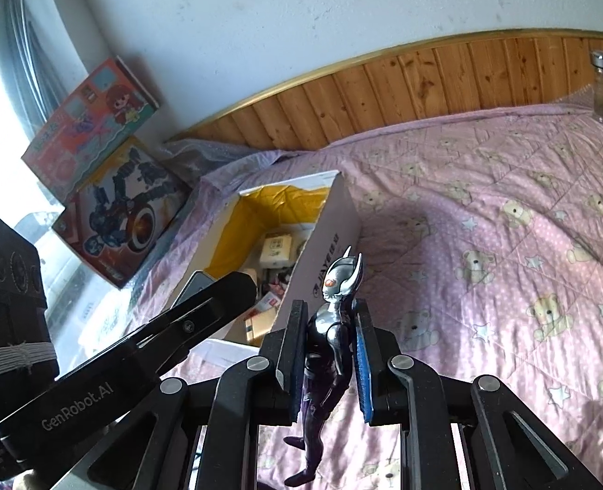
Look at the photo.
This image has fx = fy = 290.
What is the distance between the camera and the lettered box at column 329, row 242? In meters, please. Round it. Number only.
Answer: 0.39
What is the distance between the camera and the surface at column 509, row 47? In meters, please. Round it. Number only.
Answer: 0.42
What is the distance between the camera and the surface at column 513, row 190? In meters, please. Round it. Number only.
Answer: 0.39
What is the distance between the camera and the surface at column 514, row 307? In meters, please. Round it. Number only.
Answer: 0.27
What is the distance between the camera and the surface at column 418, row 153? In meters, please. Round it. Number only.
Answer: 0.59
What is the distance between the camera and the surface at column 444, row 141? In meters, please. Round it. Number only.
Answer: 0.58
